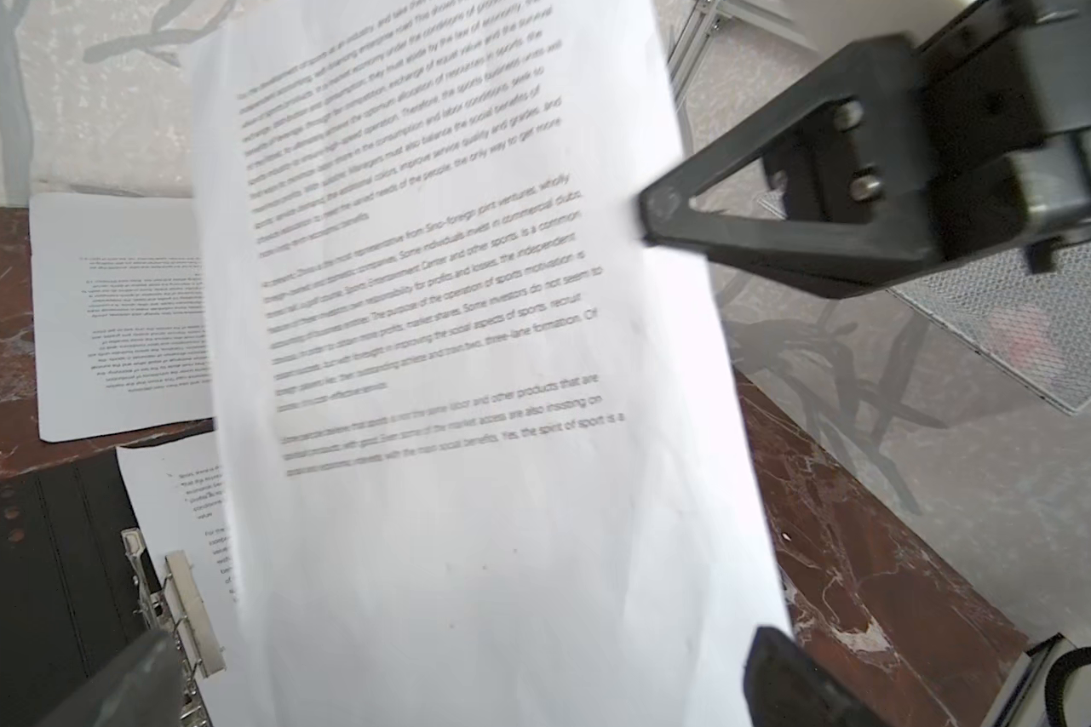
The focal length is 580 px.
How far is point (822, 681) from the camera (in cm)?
7.8
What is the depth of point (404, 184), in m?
0.200
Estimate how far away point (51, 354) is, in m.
0.420
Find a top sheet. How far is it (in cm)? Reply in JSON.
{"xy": [506, 566], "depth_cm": 18.0}
